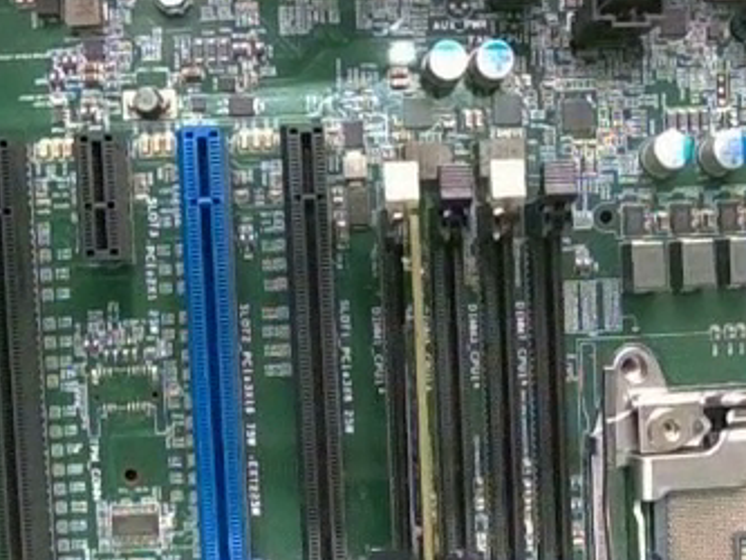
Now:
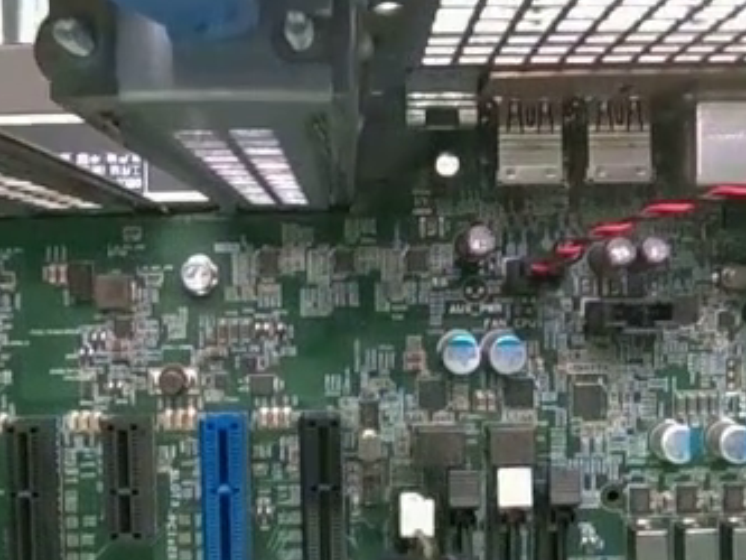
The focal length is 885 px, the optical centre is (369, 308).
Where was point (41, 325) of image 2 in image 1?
[9, 50]
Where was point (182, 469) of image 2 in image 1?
[160, 197]
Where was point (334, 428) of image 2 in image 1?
[318, 137]
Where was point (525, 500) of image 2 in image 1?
[518, 192]
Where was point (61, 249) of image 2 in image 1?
out of view
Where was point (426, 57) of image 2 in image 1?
out of view
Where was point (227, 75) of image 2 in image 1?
out of view
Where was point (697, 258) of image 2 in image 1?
out of view
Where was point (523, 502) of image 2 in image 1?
[516, 195]
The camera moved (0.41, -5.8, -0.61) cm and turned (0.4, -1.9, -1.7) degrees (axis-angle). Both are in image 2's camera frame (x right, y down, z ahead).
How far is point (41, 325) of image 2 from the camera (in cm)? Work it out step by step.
In image 1: (9, 50)
Lens distortion: small
Without the rotation = (9, 50) rotated by (-0.4, 1.9, 1.7) degrees = (51, 50)
Shift in y = 50 - 325 = -275 px
Pixels from centre = 50 - 308 = -258 px
Depth = (focal length * move down - pixels from centre * move ahead) / shift = (885 * (-5.8) - (-258) * (-0.61)) / (-275) = (-5133 - 157.38) / (-275) = -5290.38 / (-275) = 19.2 cm
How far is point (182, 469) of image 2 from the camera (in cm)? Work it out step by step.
In image 1: (160, 197)
Lens distortion: small
Without the rotation = (160, 197) rotated by (-0.4, 1.9, 1.7) degrees = (194, 198)
Shift in y = 198 - 469 = -271 px
Pixels from centre = 198 - 308 = -110 px
Depth = (focal length * move down - pixels from centre * move ahead) / shift = (885 * (-5.8) - (-110) * (-0.61)) / (-271) = (-5133 - 67.1) / (-271) = -5200.1 / (-271) = 19.2 cm
